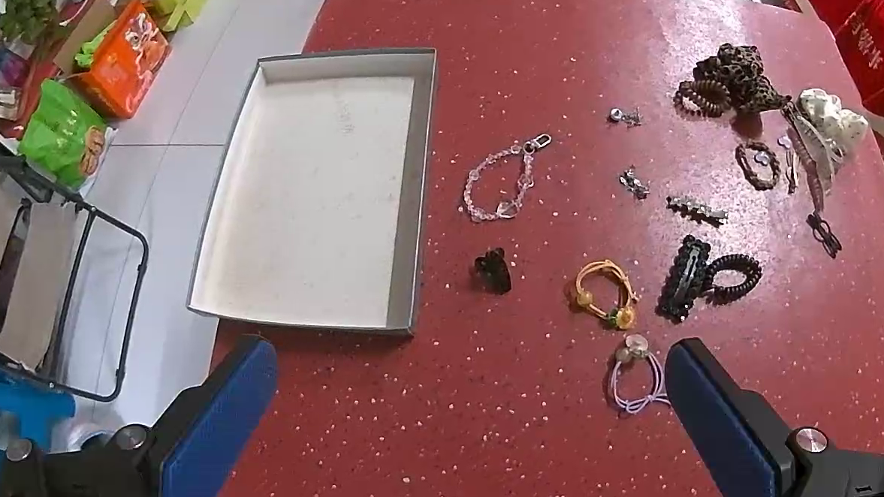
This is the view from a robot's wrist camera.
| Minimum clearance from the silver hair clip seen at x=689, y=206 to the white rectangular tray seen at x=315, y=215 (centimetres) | 23 cm |
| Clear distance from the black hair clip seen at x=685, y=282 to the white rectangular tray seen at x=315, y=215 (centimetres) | 21 cm |
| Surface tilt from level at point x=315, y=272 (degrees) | 1° |
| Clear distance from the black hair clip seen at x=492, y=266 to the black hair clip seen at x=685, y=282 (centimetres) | 13 cm |
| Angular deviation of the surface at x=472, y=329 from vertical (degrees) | 90° |
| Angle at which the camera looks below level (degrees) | 68° |
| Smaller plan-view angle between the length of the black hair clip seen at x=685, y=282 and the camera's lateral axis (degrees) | 59° |
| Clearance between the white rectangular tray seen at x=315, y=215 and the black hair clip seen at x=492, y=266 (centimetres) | 5 cm |
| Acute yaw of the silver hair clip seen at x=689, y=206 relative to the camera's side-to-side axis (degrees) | 27° |
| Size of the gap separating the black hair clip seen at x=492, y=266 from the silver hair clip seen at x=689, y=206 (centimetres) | 17 cm |
